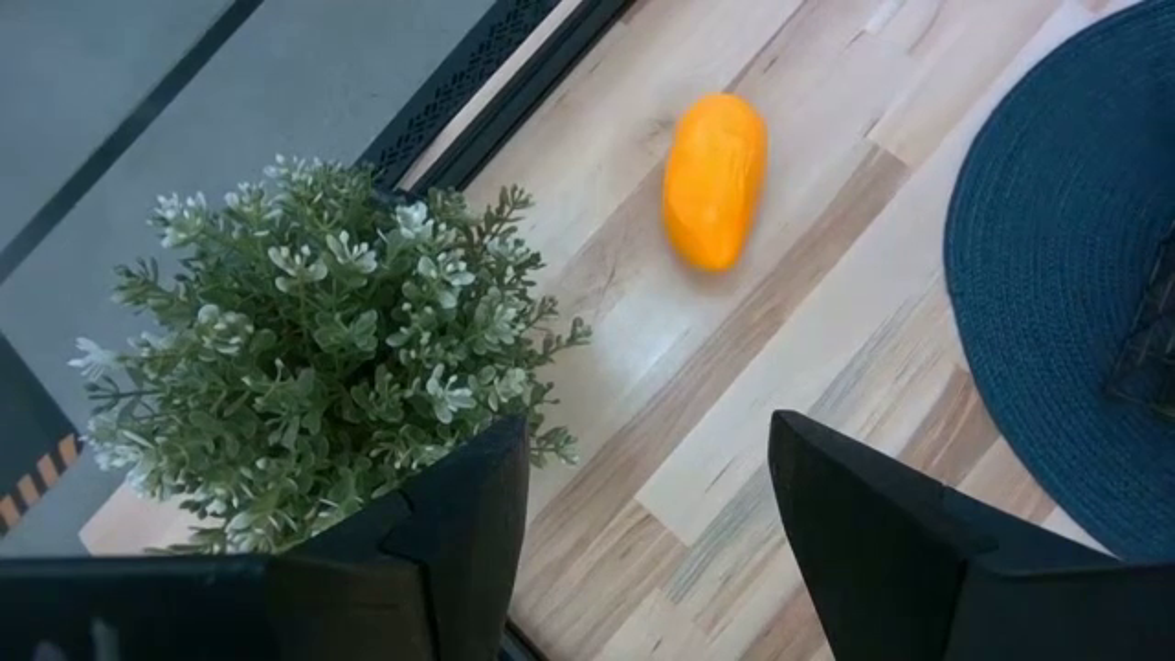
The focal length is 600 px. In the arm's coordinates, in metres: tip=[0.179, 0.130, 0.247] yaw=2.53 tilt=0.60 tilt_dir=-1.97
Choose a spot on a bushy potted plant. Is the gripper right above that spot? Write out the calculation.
Bushy potted plant: pixel (353, 340)
Going straight down, the gripper lands at: (674, 467)
Error right in the picture: about -0.101 m
Error up in the picture: about 0.038 m
Picture right, in the arm's axes = (cos(yaw), sin(yaw)) = (cos(2.53), sin(2.53)) = (-0.819, 0.574)
Picture up, in the arm's axes = (-sin(yaw), cos(yaw)) = (-0.574, -0.819)
Move = error right * picture right + error up * picture up = -0.101 * (-0.819, 0.574) + 0.038 * (-0.574, -0.819) = (0.061, -0.089) m
New position = tip + move = (0.179, 0.130) + (0.061, -0.089) = (0.240, 0.041) m
Distance to move = sqrt(0.061^2 + (-0.089)^2) = 0.108 m
Lined up (within 0.02 m)? 0.108 >= 0.02, so no
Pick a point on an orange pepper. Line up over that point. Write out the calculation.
Orange pepper: pixel (716, 166)
Going straight down, the gripper lands at: (674, 467)
Error right in the picture: about 0.032 m
Error up in the picture: about 0.169 m
Picture right, in the arm's axes = (cos(yaw), sin(yaw)) = (cos(2.53), sin(2.53)) = (-0.819, 0.574)
Picture up, in the arm's axes = (-sin(yaw), cos(yaw)) = (-0.574, -0.819)
Move = error right * picture right + error up * picture up = 0.032 * (-0.819, 0.574) + 0.169 * (-0.574, -0.819) = (-0.123, -0.120) m
New position = tip + move = (0.179, 0.130) + (-0.123, -0.120) = (0.056, 0.010) m
Distance to move = sqrt((-0.123)^2 + (-0.120)^2) = 0.172 m
Lined up before the move (within 0.02 m)? 0.172 >= 0.02, so no
